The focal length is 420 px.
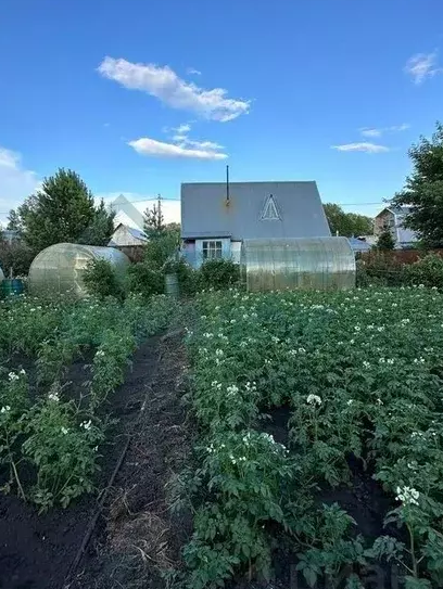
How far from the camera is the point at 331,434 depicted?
361cm

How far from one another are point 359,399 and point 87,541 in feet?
8.81

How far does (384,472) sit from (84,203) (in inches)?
942

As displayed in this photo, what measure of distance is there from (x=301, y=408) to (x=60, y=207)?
76.1 feet

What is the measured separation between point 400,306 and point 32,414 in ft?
23.7

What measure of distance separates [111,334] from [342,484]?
4.74m

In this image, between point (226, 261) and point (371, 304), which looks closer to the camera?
point (371, 304)

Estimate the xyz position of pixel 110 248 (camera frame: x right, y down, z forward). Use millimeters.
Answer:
(-5158, -2119, 19134)

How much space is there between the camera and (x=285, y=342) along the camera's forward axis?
5832 mm

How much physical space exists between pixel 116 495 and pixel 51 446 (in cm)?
65

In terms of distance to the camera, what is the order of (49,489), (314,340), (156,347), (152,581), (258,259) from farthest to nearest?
(258,259) > (156,347) > (314,340) > (49,489) > (152,581)

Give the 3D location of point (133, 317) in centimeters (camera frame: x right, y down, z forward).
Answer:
(-212, 53, 995)

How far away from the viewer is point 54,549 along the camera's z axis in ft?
9.27

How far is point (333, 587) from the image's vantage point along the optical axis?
2426mm

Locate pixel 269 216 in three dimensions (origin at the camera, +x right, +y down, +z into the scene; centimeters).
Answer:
(274, -454, 2453)

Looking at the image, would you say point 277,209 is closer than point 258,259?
No

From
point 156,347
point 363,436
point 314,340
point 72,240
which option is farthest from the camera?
point 72,240

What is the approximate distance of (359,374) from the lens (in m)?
4.29

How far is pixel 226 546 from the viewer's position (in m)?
2.42

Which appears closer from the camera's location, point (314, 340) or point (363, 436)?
point (363, 436)

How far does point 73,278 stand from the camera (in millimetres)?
15153

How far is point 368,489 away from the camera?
342 centimetres

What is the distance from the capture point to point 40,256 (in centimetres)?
1547
